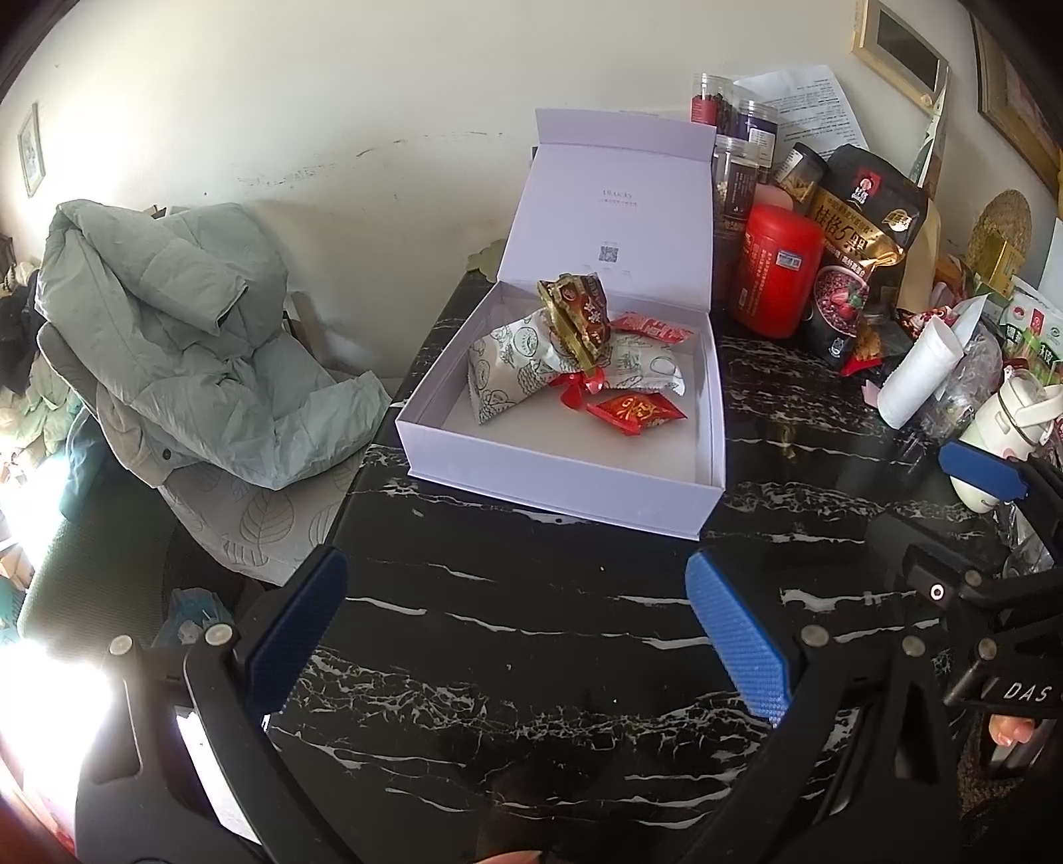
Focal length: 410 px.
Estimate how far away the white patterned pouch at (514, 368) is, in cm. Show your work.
Actual size: about 6.6 cm
Endpoints: (493, 330), (529, 395)
Apparent size = sqrt((529 - 493)^2 + (395 - 330)^2) = 74 px
Distance = focal length * actual size / apparent size = 410 * 6.6 / 74 = 36.6 cm
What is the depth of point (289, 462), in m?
0.616
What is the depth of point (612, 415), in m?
0.320
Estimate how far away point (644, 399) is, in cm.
32.4
